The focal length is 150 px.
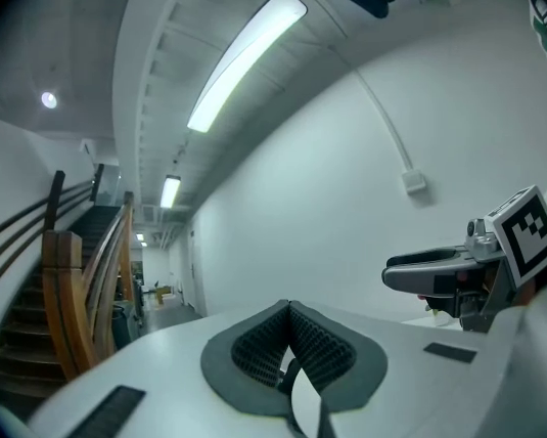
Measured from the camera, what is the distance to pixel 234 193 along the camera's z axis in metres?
1.74

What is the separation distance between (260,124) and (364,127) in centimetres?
110.1

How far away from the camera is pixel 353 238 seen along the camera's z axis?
0.72m

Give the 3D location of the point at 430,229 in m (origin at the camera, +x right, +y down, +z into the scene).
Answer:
(0.638, 0.037, 0.451)

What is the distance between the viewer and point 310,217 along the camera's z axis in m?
0.94

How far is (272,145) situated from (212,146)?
1078mm

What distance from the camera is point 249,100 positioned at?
1339 mm

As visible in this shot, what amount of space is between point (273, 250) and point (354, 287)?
64.9 cm

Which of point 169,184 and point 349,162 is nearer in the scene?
point 349,162

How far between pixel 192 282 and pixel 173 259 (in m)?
2.05

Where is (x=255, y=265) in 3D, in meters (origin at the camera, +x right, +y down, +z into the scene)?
(-0.169, 0.418, 1.355)

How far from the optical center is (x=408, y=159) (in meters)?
0.53

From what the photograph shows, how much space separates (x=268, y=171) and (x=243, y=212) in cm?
49.5

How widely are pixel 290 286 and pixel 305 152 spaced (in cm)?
92.4

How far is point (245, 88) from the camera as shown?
1.20m

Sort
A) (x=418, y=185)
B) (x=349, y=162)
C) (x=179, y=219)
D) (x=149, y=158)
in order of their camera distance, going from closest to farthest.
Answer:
(x=418, y=185) < (x=349, y=162) < (x=149, y=158) < (x=179, y=219)

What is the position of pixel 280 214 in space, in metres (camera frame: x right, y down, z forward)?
(0.052, -0.035, 1.141)

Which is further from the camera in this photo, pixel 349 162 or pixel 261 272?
pixel 261 272

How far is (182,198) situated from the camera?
10.567ft

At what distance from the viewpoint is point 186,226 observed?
3.71 meters

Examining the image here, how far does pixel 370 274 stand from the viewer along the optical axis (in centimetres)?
63.3

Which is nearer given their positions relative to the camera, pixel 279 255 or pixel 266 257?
pixel 279 255

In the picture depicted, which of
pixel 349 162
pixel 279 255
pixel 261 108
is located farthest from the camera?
pixel 261 108
